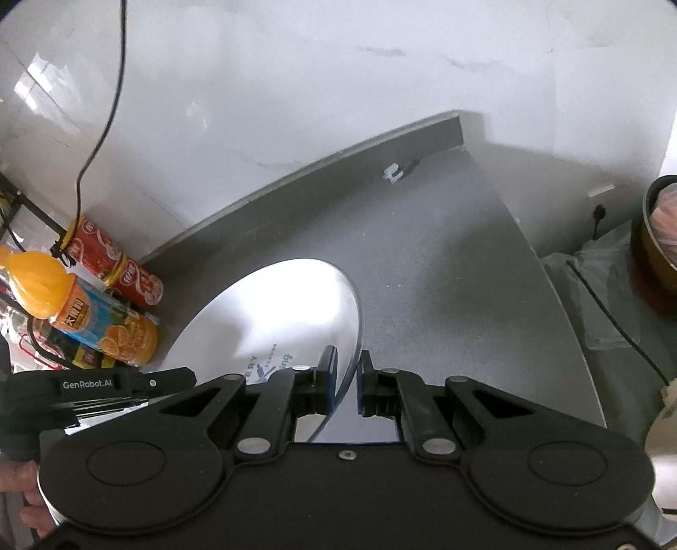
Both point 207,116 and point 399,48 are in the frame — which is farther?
point 207,116

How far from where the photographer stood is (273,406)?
72 millimetres

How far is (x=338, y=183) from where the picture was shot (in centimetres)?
40.6

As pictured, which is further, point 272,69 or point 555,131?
point 555,131

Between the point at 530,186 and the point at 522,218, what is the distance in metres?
0.081

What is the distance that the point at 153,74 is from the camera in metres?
0.244

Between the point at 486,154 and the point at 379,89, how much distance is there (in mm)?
199

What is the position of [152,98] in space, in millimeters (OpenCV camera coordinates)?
(-229, -208, 268)

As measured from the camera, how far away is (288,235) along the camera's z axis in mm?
417

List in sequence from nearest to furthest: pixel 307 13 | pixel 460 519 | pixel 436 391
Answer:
1. pixel 460 519
2. pixel 436 391
3. pixel 307 13

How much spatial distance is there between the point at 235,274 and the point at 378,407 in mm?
371

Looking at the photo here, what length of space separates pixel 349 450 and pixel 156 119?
40.1 cm

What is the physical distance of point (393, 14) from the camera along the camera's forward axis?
0.241 meters

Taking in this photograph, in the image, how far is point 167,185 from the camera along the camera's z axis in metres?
0.373

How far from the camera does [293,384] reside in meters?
0.089

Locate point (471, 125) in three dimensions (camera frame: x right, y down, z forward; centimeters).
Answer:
(16.8, -20.8, 36.9)

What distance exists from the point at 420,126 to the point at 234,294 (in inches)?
11.77

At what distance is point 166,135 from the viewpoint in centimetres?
31.3

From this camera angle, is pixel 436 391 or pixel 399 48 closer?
pixel 436 391

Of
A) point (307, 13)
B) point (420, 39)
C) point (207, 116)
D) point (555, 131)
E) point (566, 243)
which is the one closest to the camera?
point (307, 13)

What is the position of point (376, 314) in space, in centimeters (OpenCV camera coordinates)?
(2.8, 3.7, 30.7)

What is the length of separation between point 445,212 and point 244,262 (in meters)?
0.276

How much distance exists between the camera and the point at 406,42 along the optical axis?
0.889 feet
